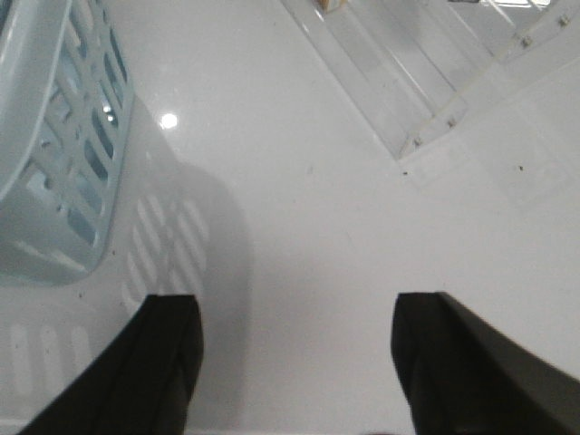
Q1. quick q: the spot at pixel (571, 81) under 26 centimeters from the cam?
A1. no

Q2. Can you tell how far the spot at pixel (70, 146) is from the camera in centimetres? Round it.
A2. That's 23 centimeters.

Q3. whats closer to the camera the spot at pixel (459, 410) or the spot at pixel (468, 298)
A3. the spot at pixel (459, 410)

Q4. how far is it the spot at pixel (285, 19) to the spot at pixel (571, 81)
Answer in centimetres. Round it.
A4. Somewhere around 24 centimeters.

